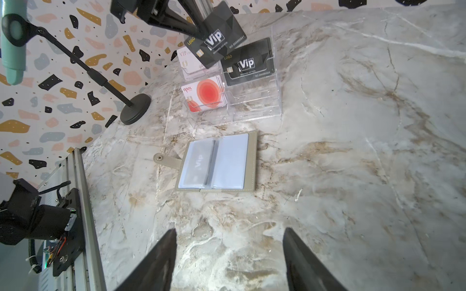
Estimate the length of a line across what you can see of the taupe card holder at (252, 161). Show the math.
True size ~ 9.9 cm
Opposite edges: (205, 138), (205, 191)
Size in the image = 191 - 138 = 53 px
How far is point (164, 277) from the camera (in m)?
0.080
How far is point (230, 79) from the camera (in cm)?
31.7
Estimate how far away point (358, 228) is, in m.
0.181
